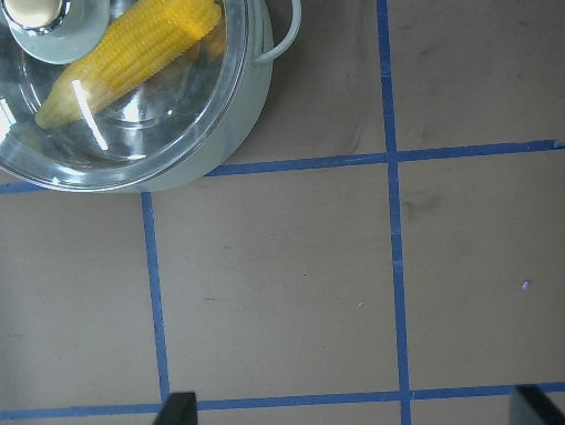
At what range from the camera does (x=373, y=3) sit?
1.544 feet

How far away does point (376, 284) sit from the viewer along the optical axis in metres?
0.50

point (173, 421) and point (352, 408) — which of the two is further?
point (352, 408)

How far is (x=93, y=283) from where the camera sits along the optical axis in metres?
0.53

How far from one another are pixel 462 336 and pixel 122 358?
13.59 inches

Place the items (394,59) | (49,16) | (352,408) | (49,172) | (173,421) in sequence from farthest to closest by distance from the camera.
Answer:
(352,408)
(394,59)
(49,172)
(49,16)
(173,421)

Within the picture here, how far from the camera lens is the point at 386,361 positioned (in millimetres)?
507

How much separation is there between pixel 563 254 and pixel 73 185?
0.43m

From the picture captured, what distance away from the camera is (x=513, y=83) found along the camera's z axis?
0.46 m

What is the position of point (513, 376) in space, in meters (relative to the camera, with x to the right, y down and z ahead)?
(0.228, 0.162, 0.493)

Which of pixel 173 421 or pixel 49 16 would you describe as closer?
pixel 173 421

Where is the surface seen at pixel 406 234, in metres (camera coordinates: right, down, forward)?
(0.120, 0.022, 0.491)

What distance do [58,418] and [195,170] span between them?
334 mm

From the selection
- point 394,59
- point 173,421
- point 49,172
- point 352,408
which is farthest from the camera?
point 352,408

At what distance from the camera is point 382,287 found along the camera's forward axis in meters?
0.50

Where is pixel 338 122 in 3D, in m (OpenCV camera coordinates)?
(0.054, -0.086, 0.487)

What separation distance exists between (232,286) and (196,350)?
0.08 meters

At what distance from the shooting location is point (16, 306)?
0.55 m

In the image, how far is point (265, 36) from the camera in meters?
0.39

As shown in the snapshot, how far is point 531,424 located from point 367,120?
1.258 ft

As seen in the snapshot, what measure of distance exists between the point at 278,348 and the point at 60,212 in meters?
0.26

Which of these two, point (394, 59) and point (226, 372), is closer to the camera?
point (394, 59)

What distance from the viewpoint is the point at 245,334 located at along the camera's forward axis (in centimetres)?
52.1
